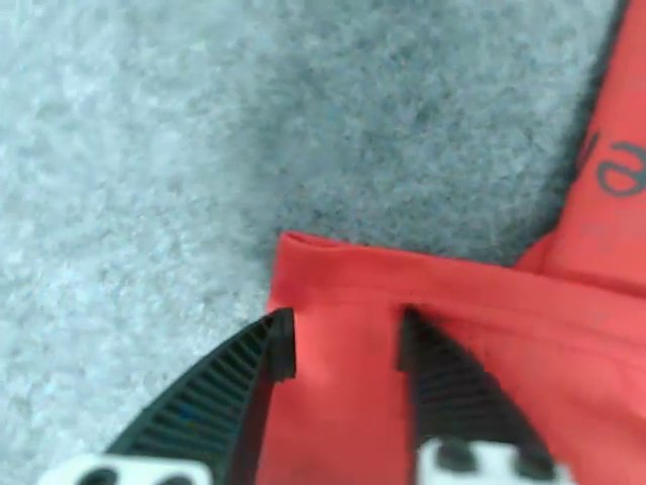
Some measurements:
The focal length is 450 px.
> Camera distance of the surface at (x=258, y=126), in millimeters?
124
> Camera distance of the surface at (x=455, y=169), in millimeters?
125
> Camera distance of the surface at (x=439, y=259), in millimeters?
122
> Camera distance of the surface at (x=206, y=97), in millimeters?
123
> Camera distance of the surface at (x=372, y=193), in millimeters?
127
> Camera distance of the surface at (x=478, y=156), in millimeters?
124
